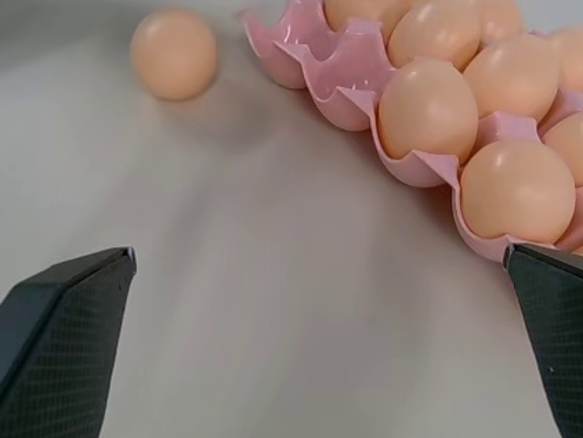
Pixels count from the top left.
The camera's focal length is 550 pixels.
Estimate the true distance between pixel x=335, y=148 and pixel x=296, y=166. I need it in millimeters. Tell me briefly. The Euclidean distance from pixel x=335, y=148 to pixel x=296, y=166 measures 23 mm.
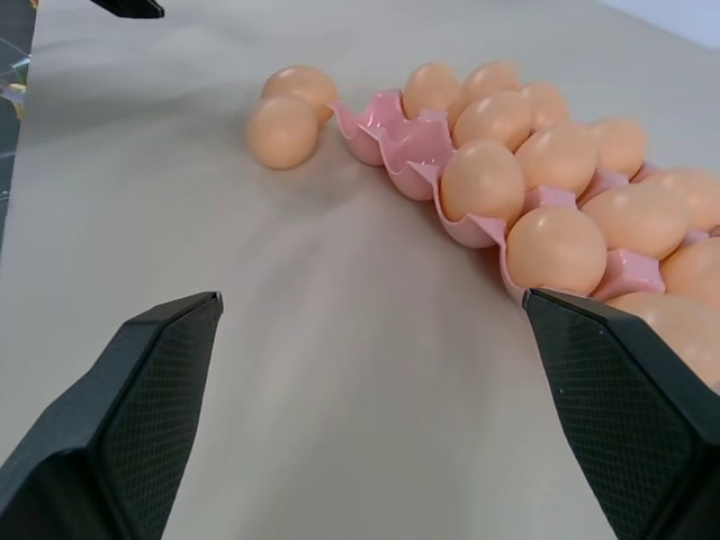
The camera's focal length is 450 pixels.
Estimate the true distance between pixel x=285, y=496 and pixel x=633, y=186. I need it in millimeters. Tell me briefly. The Euclidean distance from pixel x=285, y=496 to pixel x=633, y=186 measures 184 mm.
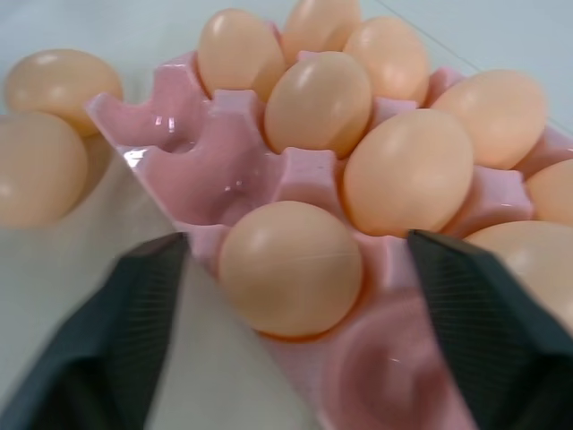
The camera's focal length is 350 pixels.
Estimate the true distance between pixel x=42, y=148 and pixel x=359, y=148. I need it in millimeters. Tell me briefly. The Euclidean distance from pixel x=42, y=148 to pixel x=359, y=148 measures 113 mm.
